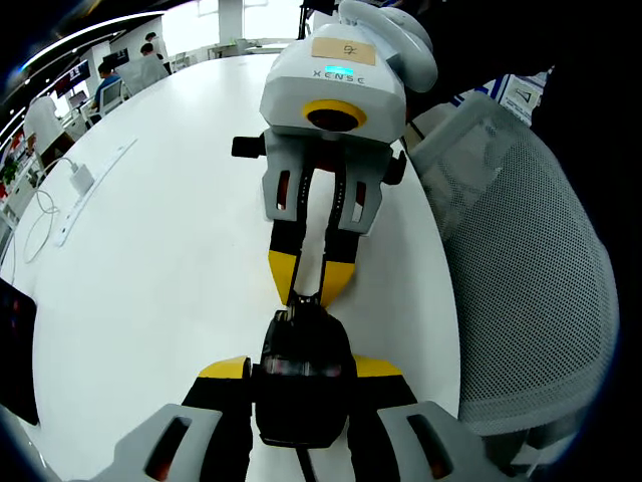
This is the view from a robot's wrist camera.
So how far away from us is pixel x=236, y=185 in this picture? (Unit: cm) From where the picture was taken, pixel x=236, y=185 is about 24.6 centimeters away.
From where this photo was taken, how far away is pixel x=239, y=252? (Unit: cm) Relative to the camera, pixel x=239, y=252 sits at a depth of 20.1 centimeters.
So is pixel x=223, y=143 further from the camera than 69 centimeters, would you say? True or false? false
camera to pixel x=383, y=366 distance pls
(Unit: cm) The depth of pixel x=383, y=366 is 8.7 centimeters.
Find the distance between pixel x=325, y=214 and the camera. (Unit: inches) From the lens, pixel x=325, y=214 is about 9.2 inches away.
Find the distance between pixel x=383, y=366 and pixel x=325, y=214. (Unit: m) The distance from pixel x=383, y=366 to pixel x=325, y=214 is 0.177 meters.
